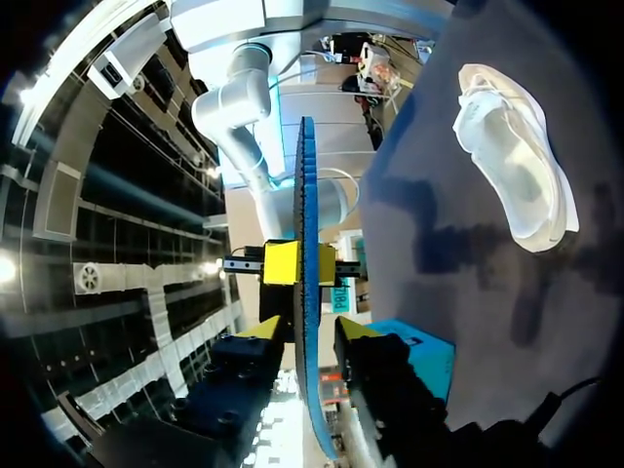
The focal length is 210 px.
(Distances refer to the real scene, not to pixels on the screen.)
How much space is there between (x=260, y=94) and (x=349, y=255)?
1550 mm

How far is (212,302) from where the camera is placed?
5045mm

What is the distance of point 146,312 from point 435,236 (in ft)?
13.889

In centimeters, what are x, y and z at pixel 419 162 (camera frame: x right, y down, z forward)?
(28.4, -19.9, 45.7)

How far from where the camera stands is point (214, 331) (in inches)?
186.63

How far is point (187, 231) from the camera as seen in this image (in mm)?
4308

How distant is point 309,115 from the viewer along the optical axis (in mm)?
2319

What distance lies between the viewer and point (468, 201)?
306mm

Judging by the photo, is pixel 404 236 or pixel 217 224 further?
pixel 217 224

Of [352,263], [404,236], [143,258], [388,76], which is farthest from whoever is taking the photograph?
[143,258]

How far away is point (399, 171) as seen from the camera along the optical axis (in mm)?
581

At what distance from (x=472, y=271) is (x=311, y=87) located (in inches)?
120.88

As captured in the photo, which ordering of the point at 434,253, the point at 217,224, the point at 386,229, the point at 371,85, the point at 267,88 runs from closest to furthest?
1. the point at 267,88
2. the point at 434,253
3. the point at 386,229
4. the point at 371,85
5. the point at 217,224

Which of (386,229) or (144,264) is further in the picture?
(144,264)

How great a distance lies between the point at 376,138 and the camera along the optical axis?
229.0cm

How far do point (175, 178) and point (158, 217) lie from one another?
89.3cm

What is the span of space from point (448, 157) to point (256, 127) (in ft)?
5.943

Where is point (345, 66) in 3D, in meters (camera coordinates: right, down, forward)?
(0.471, -2.298, 2.015)

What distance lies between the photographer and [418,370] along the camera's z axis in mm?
325

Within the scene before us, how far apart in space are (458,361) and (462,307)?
0.131m

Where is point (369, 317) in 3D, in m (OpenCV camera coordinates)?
(0.541, 0.725, 1.755)

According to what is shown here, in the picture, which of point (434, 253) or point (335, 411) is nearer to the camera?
point (434, 253)

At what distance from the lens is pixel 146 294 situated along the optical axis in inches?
110.35
